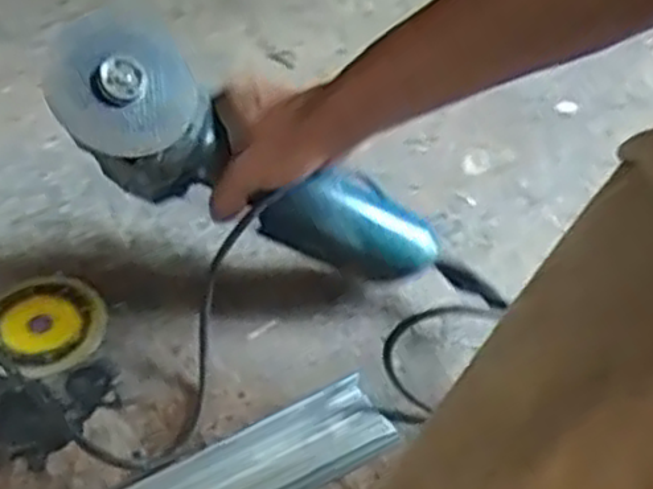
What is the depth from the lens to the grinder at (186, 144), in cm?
63.3
